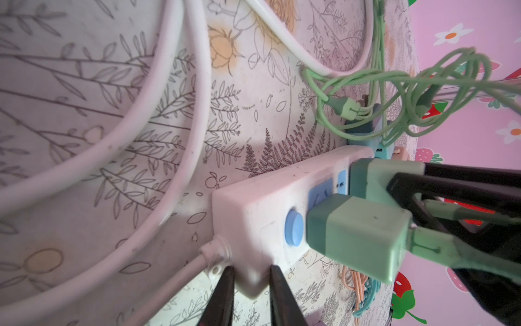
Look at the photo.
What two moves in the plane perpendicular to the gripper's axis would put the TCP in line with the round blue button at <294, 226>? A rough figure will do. right 2 centimeters, up 2 centimeters
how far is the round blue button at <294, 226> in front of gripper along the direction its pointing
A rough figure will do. about 1 centimeter
